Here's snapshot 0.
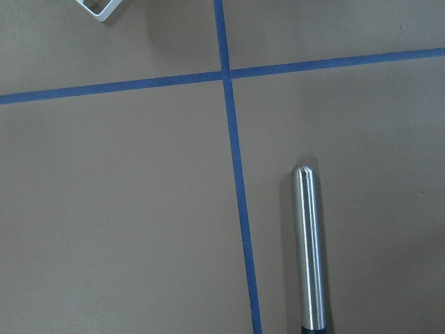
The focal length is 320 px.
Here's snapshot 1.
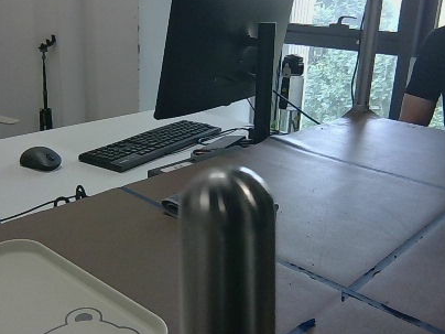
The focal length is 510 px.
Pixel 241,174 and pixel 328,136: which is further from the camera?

Pixel 328,136.

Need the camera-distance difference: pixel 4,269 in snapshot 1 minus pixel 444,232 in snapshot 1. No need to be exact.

-16 cm.

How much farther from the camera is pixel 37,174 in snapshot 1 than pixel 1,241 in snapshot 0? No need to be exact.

77 cm.

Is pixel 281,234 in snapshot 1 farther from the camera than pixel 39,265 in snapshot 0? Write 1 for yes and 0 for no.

1

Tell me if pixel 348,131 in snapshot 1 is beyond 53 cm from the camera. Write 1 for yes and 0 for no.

1

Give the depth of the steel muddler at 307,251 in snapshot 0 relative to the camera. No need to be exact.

35 cm.

